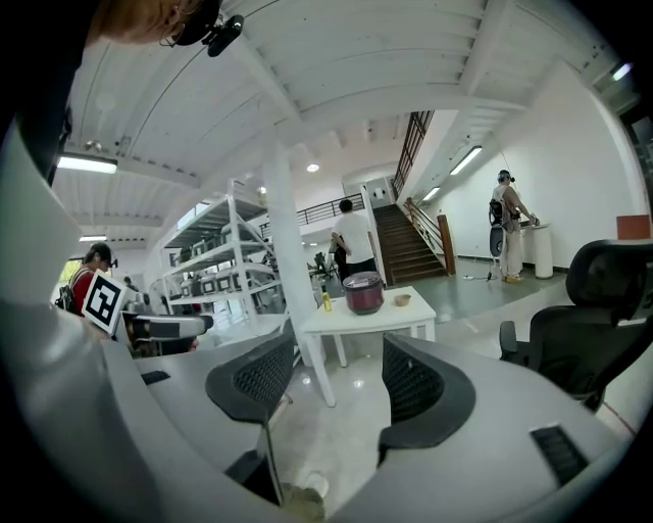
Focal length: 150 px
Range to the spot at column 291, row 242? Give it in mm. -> 1537 mm
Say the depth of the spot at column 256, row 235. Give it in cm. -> 135.2 cm
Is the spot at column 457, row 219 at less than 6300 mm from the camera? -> yes
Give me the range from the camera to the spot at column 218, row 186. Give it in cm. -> 195.4 cm
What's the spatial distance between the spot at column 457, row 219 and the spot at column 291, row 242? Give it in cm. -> 488.5 cm
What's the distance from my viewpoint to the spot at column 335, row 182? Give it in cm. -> 750.1 cm
